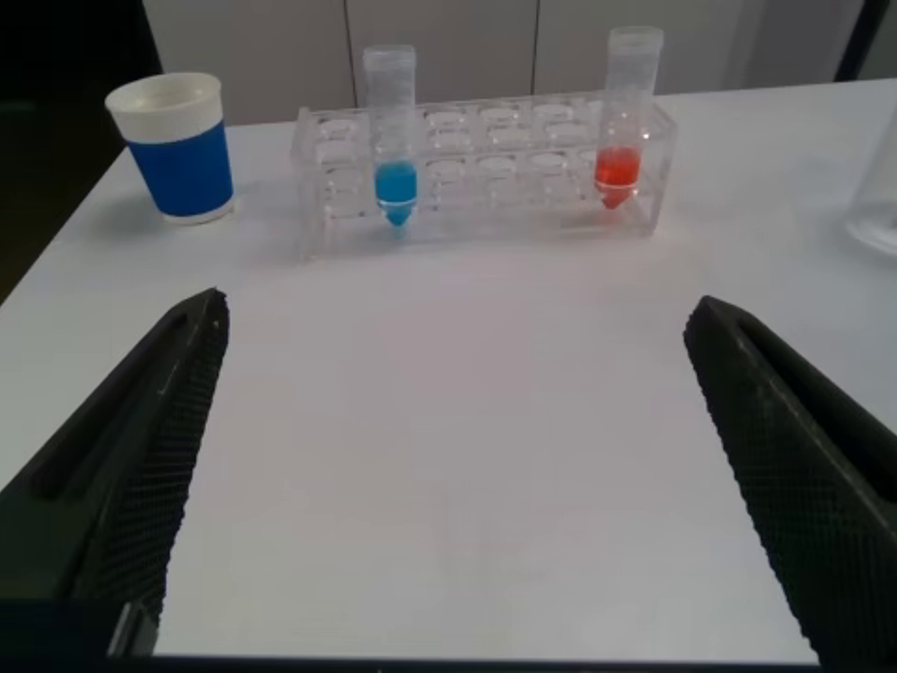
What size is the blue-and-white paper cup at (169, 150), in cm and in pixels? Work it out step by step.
True size ≈ 10.7 cm
Edge pixels: (160, 74), (178, 221)
Size in the image = √((178 - 160)² + (221 - 74)²) = 148 px
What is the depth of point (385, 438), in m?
0.289
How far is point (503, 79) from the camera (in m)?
1.337
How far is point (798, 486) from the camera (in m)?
0.083
